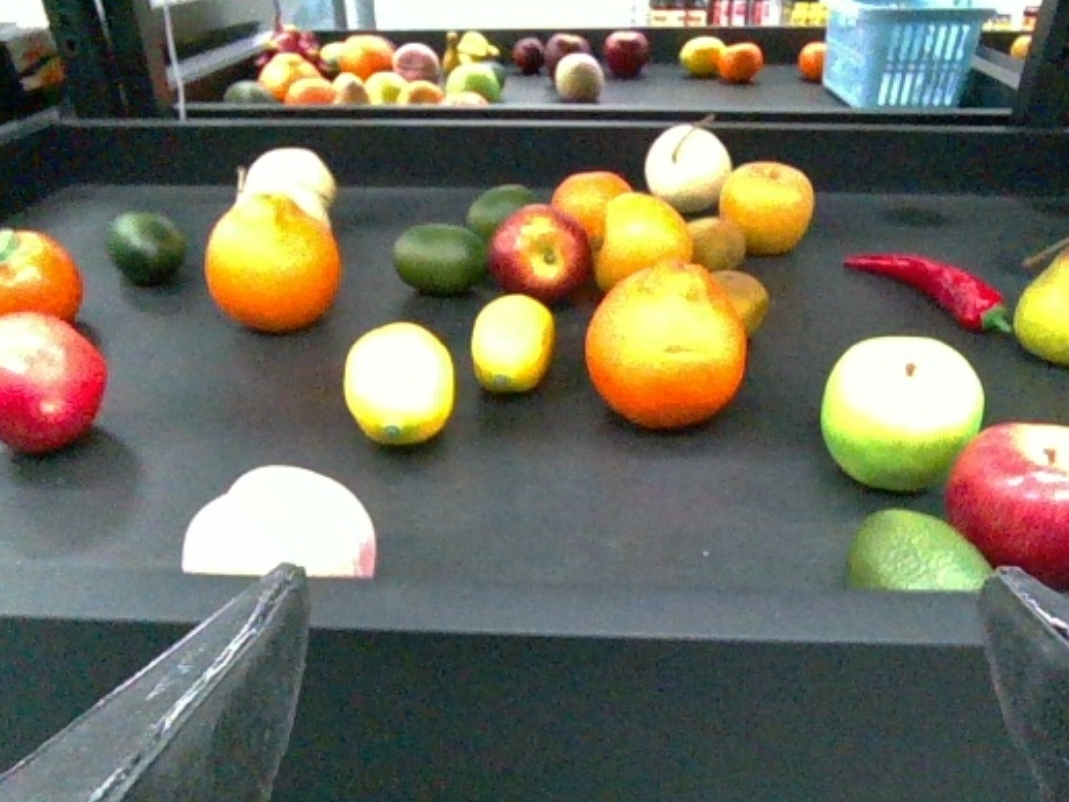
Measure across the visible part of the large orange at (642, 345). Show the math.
Real size ≈ 9.7 cm
Opposite edges: (586, 345), (747, 345)
Apparent size = 747 − 586 = 161 px
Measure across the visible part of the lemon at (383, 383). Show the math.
Real size ≈ 6.7 cm
Opposite edges: (342, 383), (455, 383)
Apparent size = 455 − 342 = 113 px
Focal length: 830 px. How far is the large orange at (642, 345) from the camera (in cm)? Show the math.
Depth = focal length × real size / apparent size = 830 × 9.7 / 161 = 50.0 cm
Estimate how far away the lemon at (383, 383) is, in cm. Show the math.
Depth = focal length × real size / apparent size = 830 × 6.7 / 113 = 49.2 cm
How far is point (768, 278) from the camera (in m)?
0.72
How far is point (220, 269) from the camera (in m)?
0.60
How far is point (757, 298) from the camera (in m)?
0.61
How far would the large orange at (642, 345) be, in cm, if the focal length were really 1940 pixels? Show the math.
Depth = focal length × real size / apparent size = 1940 × 9.7 / 161 = 116.9 cm
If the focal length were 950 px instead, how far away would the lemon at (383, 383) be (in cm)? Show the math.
Depth = focal length × real size / apparent size = 950 × 6.7 / 113 = 56.3 cm
